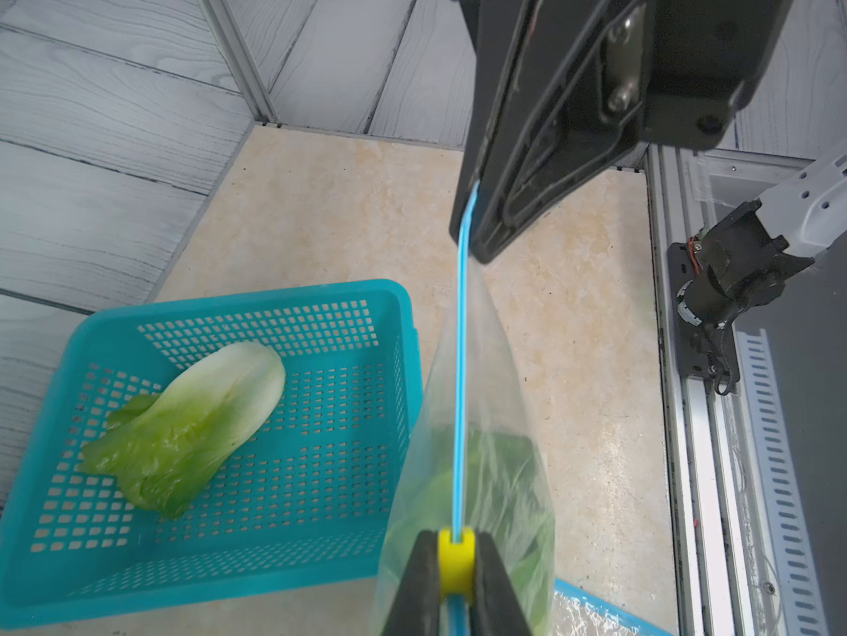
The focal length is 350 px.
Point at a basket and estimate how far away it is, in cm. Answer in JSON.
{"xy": [283, 524], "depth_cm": 36.6}
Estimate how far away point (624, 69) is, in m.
0.106
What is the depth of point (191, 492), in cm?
32.5
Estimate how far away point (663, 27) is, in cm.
10.3
